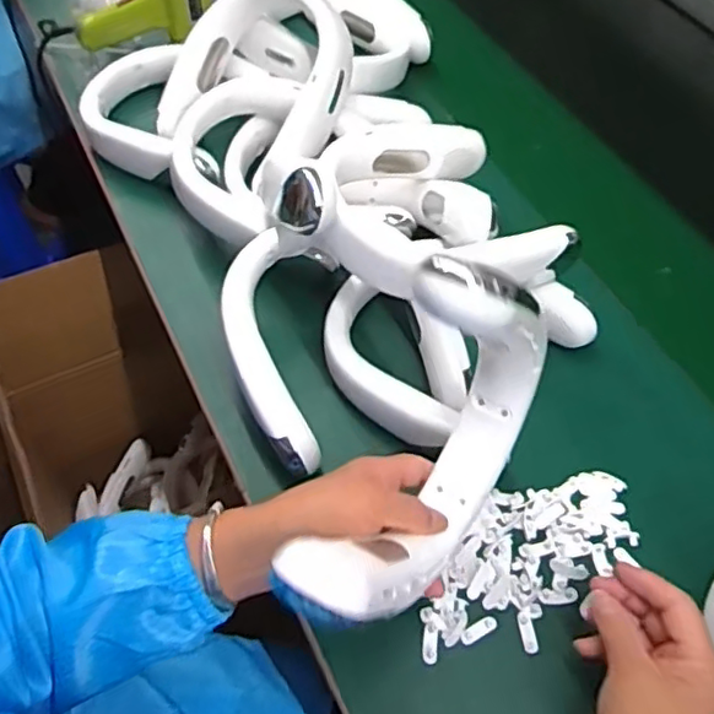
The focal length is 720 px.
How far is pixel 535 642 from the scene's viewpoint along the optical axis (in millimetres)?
515

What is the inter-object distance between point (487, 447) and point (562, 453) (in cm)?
13.9

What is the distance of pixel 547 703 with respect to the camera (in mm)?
480

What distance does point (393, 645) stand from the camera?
550 millimetres

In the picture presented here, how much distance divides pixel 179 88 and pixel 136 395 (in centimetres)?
66.3

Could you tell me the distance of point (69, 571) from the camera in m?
0.445

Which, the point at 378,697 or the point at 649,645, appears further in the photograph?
the point at 378,697

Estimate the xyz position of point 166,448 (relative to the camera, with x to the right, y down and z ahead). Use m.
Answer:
(-0.341, 0.163, 1.283)

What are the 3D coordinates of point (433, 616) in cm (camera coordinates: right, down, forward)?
(5.6, 18.8, 52.1)

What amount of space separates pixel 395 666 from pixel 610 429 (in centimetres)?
26.6

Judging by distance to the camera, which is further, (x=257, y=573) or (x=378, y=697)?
(x=378, y=697)

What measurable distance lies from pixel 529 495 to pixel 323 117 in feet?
1.375

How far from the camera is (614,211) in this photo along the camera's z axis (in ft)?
2.615

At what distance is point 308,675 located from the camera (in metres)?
0.717

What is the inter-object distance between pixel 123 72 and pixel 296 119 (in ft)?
0.849

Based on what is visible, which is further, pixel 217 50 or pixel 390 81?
pixel 390 81

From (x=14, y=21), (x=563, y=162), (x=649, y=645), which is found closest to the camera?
(x=649, y=645)

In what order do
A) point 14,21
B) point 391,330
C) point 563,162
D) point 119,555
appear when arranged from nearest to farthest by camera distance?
point 119,555 → point 391,330 → point 563,162 → point 14,21

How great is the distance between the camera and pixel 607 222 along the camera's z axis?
79.7 centimetres

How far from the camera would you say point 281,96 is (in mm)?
752

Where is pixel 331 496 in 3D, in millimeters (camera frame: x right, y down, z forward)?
(-16, 86, 444)

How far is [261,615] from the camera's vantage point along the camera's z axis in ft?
2.497

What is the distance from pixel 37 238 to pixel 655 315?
1325mm
